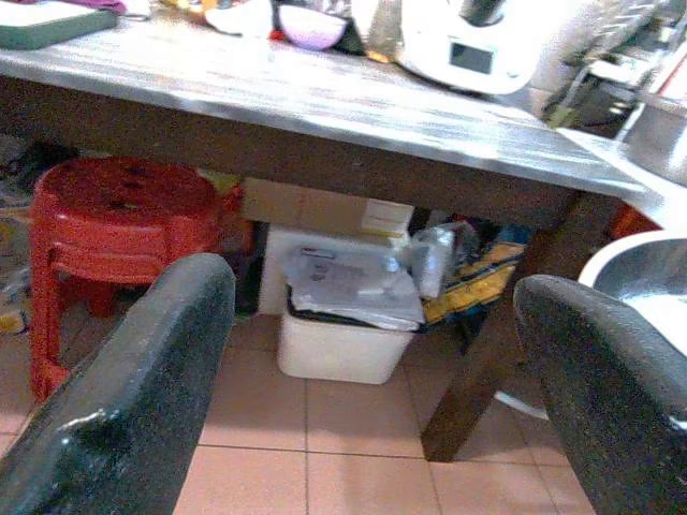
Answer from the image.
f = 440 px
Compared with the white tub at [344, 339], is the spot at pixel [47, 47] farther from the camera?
no
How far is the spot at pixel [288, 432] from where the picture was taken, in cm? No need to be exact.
approx. 95cm
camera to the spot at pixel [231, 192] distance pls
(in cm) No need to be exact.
approx. 105cm
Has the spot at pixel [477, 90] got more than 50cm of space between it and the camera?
yes
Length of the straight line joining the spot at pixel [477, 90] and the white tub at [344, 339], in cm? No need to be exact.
approx. 59cm
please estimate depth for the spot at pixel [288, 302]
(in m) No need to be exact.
approx. 0.94m
